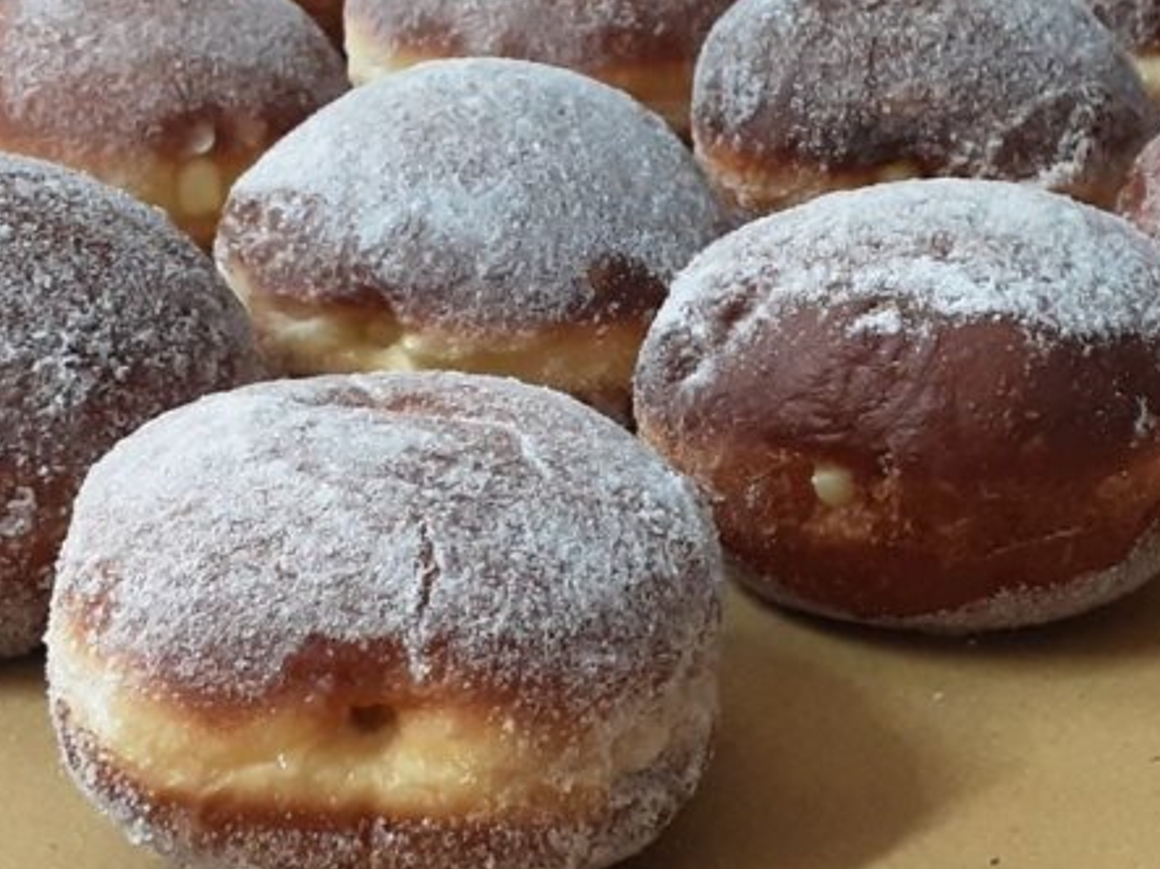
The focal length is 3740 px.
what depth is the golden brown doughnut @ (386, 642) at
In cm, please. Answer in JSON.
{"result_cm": 49}
